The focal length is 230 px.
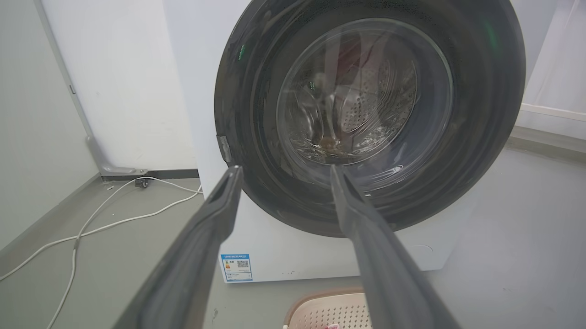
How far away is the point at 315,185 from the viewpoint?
1.526 ft

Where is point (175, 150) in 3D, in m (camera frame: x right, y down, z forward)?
(-0.584, -0.031, 1.114)

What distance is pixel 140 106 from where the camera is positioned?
0.987 metres

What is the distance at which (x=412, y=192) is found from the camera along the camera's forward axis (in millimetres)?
449

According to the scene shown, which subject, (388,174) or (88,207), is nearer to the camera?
(388,174)

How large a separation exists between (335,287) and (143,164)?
3.526ft

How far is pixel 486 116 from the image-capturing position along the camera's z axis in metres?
0.368

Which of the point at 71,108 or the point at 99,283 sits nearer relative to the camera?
the point at 99,283

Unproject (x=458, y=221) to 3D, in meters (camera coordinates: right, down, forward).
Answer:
(0.405, 0.159, 0.537)

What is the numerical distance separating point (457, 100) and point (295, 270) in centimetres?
53.2

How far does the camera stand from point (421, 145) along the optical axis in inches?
17.17

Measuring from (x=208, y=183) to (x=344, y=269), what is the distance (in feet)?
1.413

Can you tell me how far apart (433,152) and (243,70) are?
0.373 metres

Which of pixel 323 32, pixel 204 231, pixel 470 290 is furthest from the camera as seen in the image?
pixel 470 290

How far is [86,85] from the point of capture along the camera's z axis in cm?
92.5

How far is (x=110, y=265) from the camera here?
0.714 metres

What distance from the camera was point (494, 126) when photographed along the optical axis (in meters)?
0.372

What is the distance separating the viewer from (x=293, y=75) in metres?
0.378

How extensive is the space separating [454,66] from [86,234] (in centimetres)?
125.1

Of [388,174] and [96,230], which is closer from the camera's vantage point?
[388,174]

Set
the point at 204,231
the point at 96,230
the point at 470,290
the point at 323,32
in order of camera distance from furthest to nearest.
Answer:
the point at 96,230, the point at 470,290, the point at 323,32, the point at 204,231

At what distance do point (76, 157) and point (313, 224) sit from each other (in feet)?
3.695

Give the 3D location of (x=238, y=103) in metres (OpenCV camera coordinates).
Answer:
(-0.088, -0.085, 0.365)
